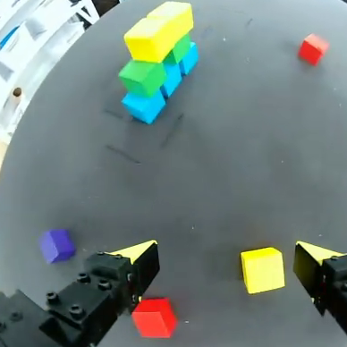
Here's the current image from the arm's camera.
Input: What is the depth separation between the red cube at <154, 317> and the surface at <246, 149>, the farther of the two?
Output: 4.1cm
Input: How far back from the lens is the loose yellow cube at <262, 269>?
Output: 11.8cm
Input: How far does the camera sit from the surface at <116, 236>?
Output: 18.3cm
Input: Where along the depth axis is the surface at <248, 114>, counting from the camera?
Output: 17.7cm
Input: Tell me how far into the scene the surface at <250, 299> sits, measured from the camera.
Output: 13.9cm
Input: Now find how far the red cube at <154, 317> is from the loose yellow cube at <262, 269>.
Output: 10.2cm
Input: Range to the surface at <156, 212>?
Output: 17.8cm
